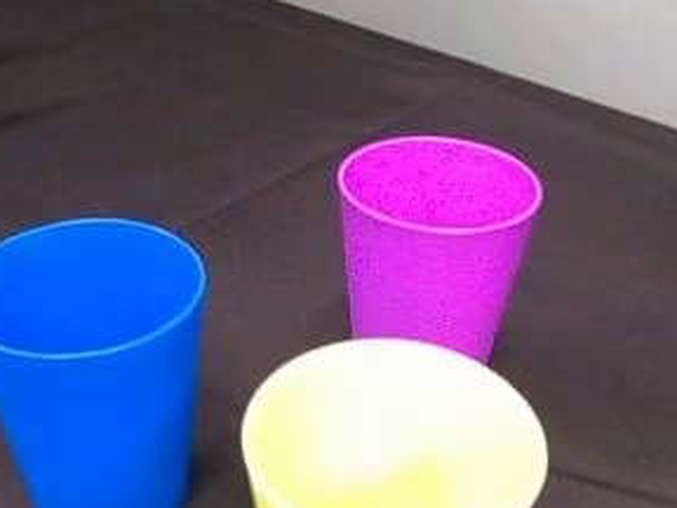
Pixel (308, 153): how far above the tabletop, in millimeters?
0 mm.
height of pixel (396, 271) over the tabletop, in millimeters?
64 mm.
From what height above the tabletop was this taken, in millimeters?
220 mm.
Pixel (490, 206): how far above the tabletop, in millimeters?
62 mm.
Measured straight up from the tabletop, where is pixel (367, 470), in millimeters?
50 mm.
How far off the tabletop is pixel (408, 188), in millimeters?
61 mm.
